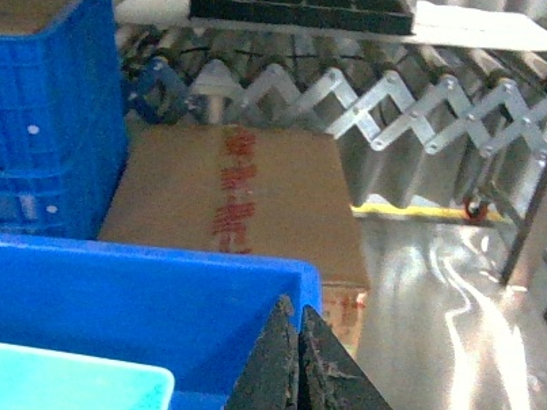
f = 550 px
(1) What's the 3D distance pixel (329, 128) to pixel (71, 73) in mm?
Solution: 577
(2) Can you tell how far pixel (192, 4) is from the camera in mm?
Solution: 1142
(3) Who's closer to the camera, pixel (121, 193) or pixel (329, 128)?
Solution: pixel (121, 193)
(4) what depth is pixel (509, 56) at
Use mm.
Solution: 1173
